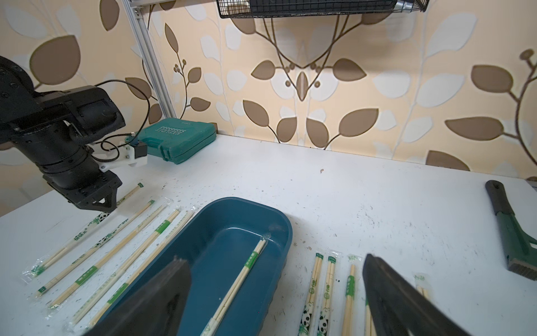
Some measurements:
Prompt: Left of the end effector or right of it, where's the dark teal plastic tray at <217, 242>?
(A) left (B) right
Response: (A)

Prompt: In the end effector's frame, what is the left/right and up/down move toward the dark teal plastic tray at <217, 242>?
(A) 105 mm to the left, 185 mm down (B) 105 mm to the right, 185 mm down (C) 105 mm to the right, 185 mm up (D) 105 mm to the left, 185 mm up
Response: (A)

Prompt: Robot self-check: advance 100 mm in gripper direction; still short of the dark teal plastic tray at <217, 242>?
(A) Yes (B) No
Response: (A)

